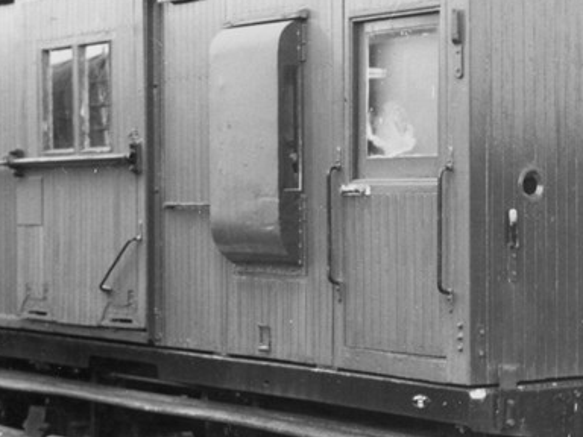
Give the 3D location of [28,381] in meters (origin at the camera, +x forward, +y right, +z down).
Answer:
(9.29, -1.60, 0.99)

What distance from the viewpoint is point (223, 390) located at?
8.16 metres

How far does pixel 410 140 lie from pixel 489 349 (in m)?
1.02

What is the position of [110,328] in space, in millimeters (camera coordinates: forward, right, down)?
(8642, -1027, 623)

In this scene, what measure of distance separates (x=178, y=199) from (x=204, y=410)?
1.18 m

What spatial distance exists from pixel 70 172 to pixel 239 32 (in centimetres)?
192

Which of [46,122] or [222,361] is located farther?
[46,122]

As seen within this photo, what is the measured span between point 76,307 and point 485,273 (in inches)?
129

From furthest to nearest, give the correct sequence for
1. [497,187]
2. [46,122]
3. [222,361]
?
[46,122] > [222,361] > [497,187]

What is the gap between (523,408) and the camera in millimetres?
6467

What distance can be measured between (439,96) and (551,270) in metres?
0.91

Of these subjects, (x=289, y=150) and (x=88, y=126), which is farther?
(x=88, y=126)

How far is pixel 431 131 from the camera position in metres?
6.66

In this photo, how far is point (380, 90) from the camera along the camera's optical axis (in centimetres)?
692

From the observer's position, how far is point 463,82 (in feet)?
21.0

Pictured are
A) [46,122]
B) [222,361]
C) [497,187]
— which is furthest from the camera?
[46,122]

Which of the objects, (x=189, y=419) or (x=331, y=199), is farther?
(x=189, y=419)

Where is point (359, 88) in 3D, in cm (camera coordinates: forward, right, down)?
(699, 31, -60)

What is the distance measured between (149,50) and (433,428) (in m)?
2.76

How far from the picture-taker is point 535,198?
6580mm

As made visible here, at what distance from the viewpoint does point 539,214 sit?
21.6 ft

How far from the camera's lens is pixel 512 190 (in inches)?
256

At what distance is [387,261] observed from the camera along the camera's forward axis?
6834mm
